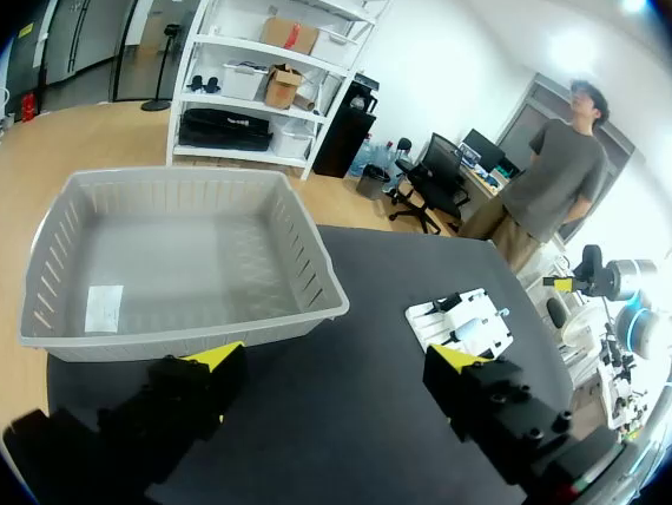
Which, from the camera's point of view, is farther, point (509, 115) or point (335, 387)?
point (509, 115)

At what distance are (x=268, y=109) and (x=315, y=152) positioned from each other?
0.583 meters

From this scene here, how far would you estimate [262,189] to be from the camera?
1.182 feet

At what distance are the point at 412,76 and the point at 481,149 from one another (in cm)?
117.3

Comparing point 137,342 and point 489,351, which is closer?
point 137,342

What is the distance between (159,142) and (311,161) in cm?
140.4

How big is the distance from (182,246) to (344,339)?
25.1 cm

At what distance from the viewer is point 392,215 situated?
2168mm

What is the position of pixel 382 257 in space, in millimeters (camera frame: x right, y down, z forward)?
(86, 10, 452)

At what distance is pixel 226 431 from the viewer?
6.66 inches

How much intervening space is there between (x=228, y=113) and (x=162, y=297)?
1881mm

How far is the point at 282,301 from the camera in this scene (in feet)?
1.007

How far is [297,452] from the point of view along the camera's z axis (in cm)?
18.1

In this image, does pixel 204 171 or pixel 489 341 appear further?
pixel 489 341

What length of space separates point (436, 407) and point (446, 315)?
0.579ft

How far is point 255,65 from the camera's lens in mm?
1340

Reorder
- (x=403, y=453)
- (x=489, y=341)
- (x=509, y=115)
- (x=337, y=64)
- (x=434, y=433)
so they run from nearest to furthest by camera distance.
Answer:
1. (x=403, y=453)
2. (x=434, y=433)
3. (x=489, y=341)
4. (x=337, y=64)
5. (x=509, y=115)

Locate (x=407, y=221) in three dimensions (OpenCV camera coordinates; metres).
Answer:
(0.687, -0.302, 2.314)

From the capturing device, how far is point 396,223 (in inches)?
86.06

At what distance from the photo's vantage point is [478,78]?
6.556 feet

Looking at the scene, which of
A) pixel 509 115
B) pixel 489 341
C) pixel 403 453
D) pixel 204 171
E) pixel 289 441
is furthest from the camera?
pixel 509 115

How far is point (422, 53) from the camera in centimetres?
171.2

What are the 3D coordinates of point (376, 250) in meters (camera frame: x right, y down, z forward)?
(0.076, -0.003, 0.460)
